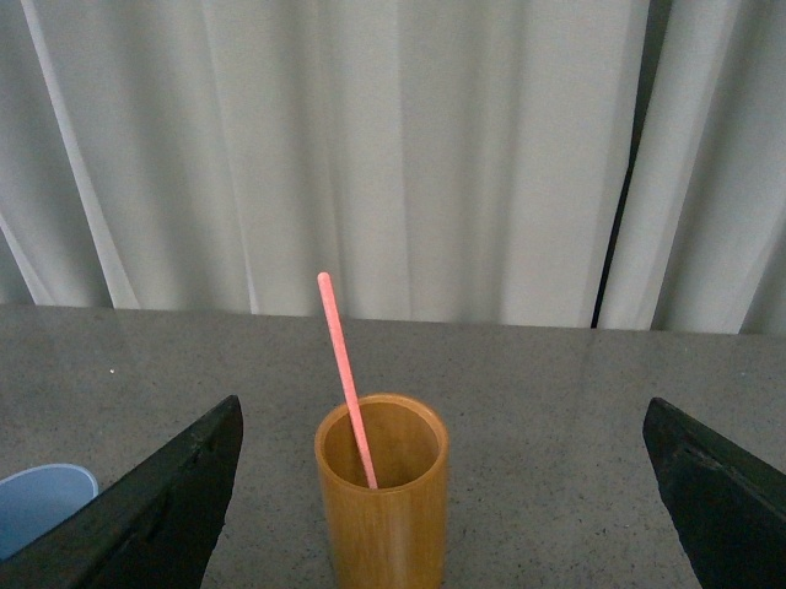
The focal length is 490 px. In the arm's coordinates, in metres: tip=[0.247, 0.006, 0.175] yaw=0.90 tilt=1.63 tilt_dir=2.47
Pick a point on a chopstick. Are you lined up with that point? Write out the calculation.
Chopstick: pixel (345, 369)
Spot straight below the gripper: below the image
Gap right in the image ~ -0.041 m
Gap up in the image ~ 0.173 m
Image right, in the arm's axes = (cos(yaw), sin(yaw)) = (cos(0.90), sin(0.90)) = (0.622, 0.783)
Image up, in the arm's axes = (-sin(yaw), cos(yaw)) = (-0.783, 0.622)
Move = gap right * image right + gap up * image up = -0.041 * (0.622, 0.783) + 0.173 * (-0.783, 0.622) = (-0.161, 0.076) m
Target = tip + move = (0.247, 0.006) + (-0.161, 0.076) = (0.086, 0.082) m
Length of the move = sqrt((-0.161)**2 + 0.076**2) = 0.178 m
Lined up (within 0.02 m)? 0.178 >= 0.02, so no
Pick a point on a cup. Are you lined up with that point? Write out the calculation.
Cup: pixel (36, 502)
Spot straight below the gripper: below the image
Gap right in the image ~ -0.233 m
Gap up in the image ~ 0.130 m
Image right, in the arm's axes = (cos(yaw), sin(yaw)) = (cos(0.90), sin(0.90)) = (0.622, 0.783)
Image up, in the arm's axes = (-sin(yaw), cos(yaw)) = (-0.783, 0.622)
Move = gap right * image right + gap up * image up = -0.233 * (0.622, 0.783) + 0.130 * (-0.783, 0.622) = (-0.247, -0.102) m
Target = tip + move = (0.247, 0.006) + (-0.247, -0.102) = (0.000, -0.096) m
Length of the move = sqrt((-0.247)**2 + (-0.102)**2) = 0.267 m
Lined up (within 0.02 m)? 0.267 >= 0.02, so no
